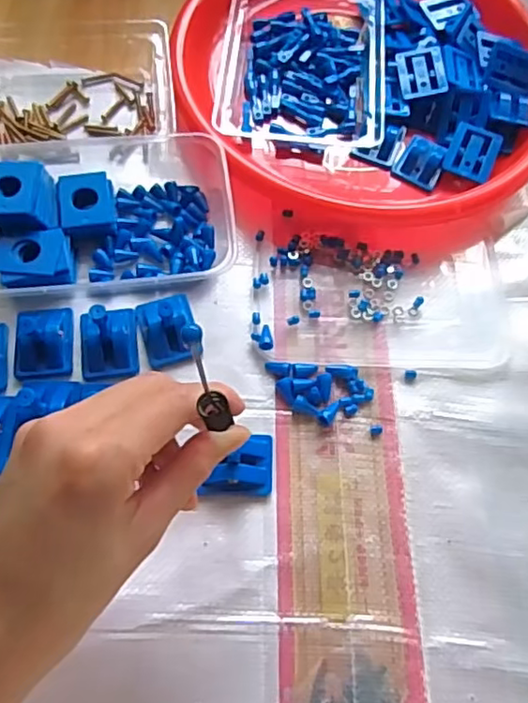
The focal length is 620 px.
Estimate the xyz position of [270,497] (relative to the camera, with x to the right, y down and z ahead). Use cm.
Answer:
(0.4, 8.2, 36.4)

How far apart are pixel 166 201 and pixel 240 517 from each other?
219 mm

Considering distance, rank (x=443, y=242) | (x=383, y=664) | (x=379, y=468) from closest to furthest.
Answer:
(x=383, y=664)
(x=379, y=468)
(x=443, y=242)

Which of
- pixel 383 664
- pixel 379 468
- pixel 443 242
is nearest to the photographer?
pixel 383 664

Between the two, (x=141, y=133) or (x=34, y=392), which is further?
(x=141, y=133)

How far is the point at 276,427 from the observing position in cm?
38.1

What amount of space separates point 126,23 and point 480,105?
30.3cm

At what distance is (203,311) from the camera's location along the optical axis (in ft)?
1.340

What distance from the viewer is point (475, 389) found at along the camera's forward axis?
395 mm

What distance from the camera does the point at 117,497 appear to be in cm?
22.8

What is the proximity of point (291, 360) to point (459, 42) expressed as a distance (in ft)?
1.021

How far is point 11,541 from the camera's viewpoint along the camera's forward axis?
0.225 m

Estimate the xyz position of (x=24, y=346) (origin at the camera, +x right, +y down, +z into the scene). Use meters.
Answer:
(-0.145, -0.004, 0.383)

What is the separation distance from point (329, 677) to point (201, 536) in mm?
95

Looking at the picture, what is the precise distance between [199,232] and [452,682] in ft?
0.983

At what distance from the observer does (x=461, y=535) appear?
0.360 metres

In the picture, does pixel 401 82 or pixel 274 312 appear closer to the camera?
pixel 274 312

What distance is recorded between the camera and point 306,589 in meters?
0.344

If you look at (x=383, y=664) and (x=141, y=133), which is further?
(x=141, y=133)

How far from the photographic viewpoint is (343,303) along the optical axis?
1.356ft

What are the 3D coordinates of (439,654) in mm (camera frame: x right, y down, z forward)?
(91, 156, 335)

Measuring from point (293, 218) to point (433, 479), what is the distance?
0.649 feet

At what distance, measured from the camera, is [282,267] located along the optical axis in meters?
0.419
